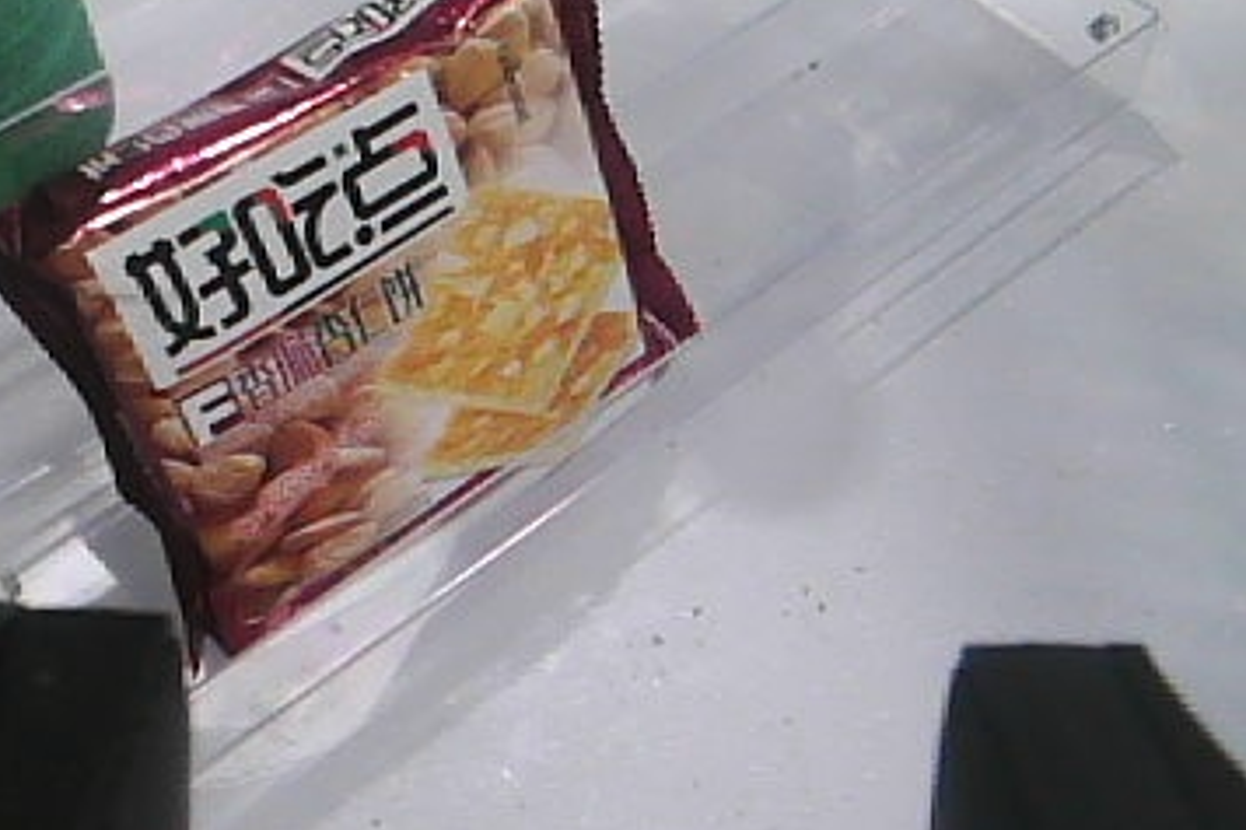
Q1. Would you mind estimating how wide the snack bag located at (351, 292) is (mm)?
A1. Somewhere near 133 millimeters.

